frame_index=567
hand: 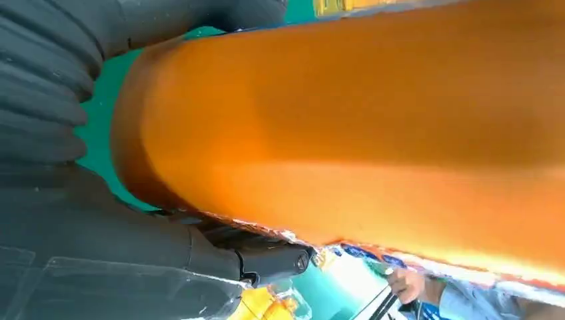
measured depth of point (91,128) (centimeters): 20.2
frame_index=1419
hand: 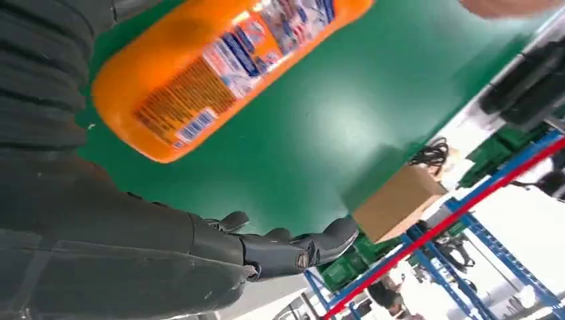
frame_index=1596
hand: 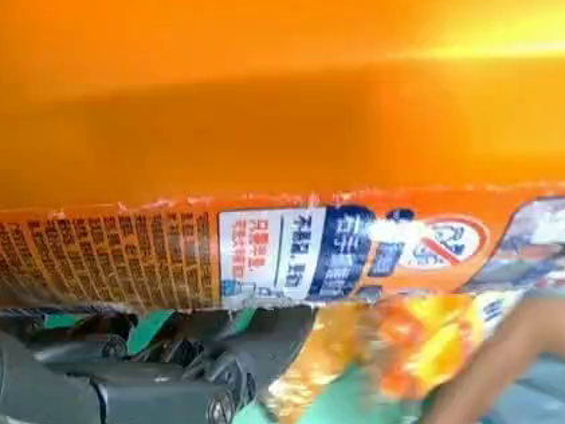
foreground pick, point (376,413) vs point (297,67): point (297,67)
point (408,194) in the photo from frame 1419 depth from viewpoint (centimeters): 74.2
